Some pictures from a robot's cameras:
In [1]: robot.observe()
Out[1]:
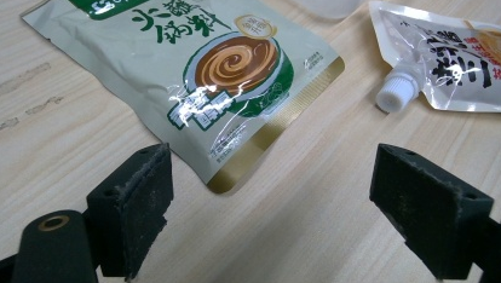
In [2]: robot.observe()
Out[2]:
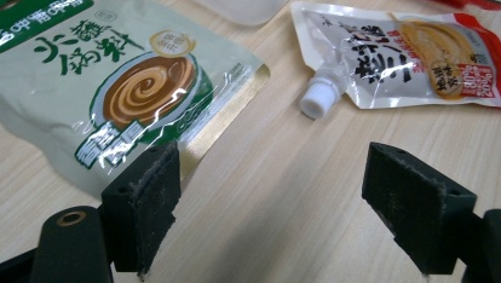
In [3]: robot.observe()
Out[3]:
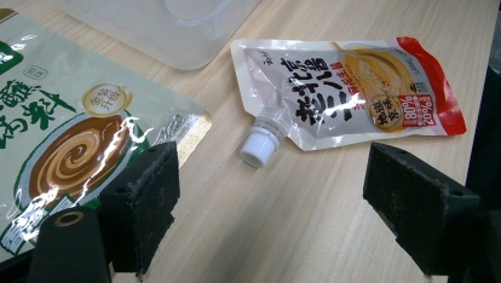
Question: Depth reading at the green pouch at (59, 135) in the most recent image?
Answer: approx. 14.6cm

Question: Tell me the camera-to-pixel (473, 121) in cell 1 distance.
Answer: approx. 17.3cm

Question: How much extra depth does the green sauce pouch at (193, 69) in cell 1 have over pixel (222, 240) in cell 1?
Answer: approx. 2.7cm

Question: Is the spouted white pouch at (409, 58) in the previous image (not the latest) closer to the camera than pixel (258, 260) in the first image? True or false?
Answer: false

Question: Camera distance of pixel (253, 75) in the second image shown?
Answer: approx. 17.3cm

